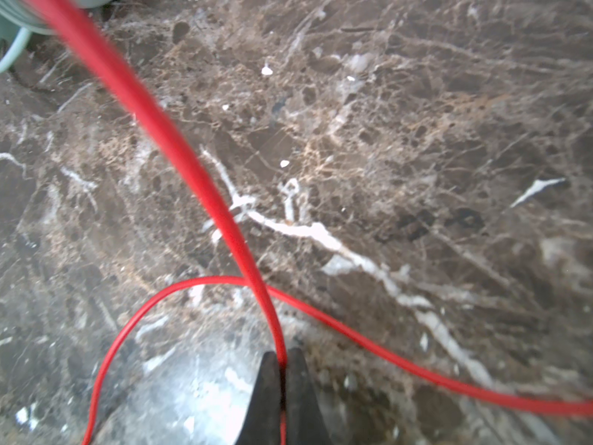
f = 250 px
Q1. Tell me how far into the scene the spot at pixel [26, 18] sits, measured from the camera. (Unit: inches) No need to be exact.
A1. About 7 in.

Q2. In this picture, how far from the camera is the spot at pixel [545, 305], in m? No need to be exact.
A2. About 0.09 m.

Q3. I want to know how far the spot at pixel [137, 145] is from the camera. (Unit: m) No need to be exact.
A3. About 0.17 m.

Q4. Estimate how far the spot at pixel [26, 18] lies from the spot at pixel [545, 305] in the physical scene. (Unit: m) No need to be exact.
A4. About 0.35 m.

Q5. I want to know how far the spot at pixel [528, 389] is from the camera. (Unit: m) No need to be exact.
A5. About 0.09 m.

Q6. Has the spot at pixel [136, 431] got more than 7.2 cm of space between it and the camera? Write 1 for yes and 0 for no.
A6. 1

